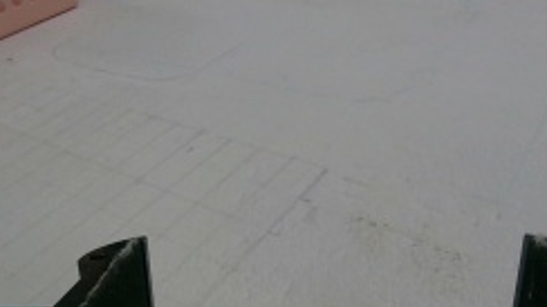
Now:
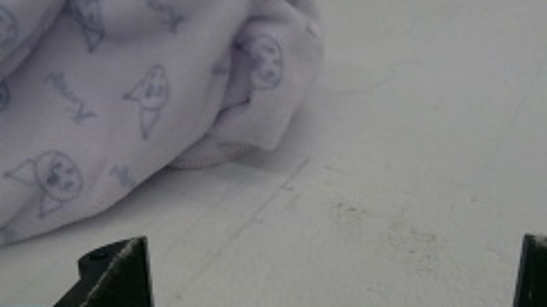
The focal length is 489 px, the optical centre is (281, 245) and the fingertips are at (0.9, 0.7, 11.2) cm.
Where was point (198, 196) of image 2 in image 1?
[212, 206]
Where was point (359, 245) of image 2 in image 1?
[381, 262]
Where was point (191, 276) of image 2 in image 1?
[207, 291]
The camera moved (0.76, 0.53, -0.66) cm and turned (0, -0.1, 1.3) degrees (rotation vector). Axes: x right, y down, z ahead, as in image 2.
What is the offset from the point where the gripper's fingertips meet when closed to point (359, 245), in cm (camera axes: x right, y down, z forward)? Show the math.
In image 1: (381, 262)
Lens distortion: small
Without the rotation = (381, 262) rotated by (0, 0.1, -1.3) degrees = (382, 260)
Disparity in x = 382 - 359 = 23 px
Pixels from centre = 382 - 281 = 101 px
Depth = (focal length × move right - pixels from centre × move ahead) / disparity = (489 × 0.76 - 101 × (-0.66)) / 23 = (371.64 - (-66.66)) / 23 = 438.3 / 23 = 19.1 cm
Right of the camera = (x - centre x) × depth / focal length = (359 - 281) × 19.1 / 489 = 3.0 cm
Down from the camera = (y - centre y) × depth / focal length = (245 - 245) × 19.1 / 489 = 0.0 cm
Offset = (right, down, depth) - fingertips = (3.0, 0.0, 19.1) - (0.9, 0.7, 11.2) = (2.1, -0.7, 7.9) cm
Would the fingertips close on that exact spot? no
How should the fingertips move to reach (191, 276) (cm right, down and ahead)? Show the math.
In image 1: (207, 291)
Lens distortion: small
Without the rotation = (207, 291) rotated by (0, 0.1, -1.3) degrees = (209, 293)
Disparity in x = 209 - 191 = 18 px
Pixels from centre = 209 - 281 = -72 px
Depth = (focal length × move right - pixels from centre × move ahead) / disparity = (489 × 0.76 - (-72) × (-0.66)) / 18 = (371.64 - 47.52) / 18 = 324.12 / 18 = 18.0 cm
Right of the camera = (x - centre x) × depth / focal length = (191 - 281) × 18.0 / 489 = -3.3 cm
Down from the camera = (y - centre y) × depth / focal length = (276 - 245) × 18.0 / 489 = 1.1 cm
Offset = (right, down, depth) - fingertips = (-3.3, 1.1, 18.0) - (0.9, 0.7, 11.2) = (-4.2, 0.4, 6.8) cm
Would the fingertips close on that exact spot? no
